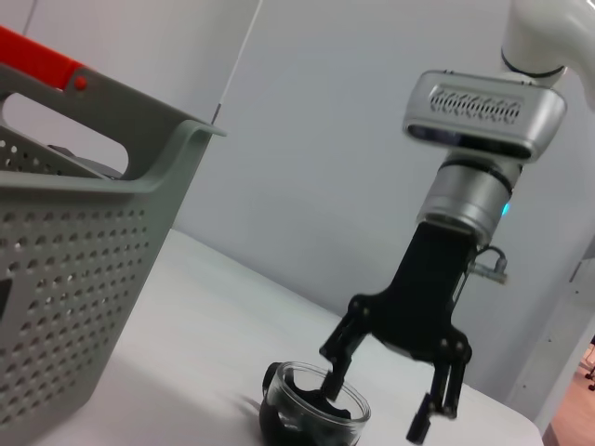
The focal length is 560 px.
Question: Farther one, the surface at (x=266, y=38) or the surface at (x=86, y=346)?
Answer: the surface at (x=266, y=38)

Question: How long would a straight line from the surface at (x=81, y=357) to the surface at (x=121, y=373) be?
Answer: about 11.4 cm

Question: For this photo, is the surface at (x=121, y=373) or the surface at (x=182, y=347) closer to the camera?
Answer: the surface at (x=121, y=373)

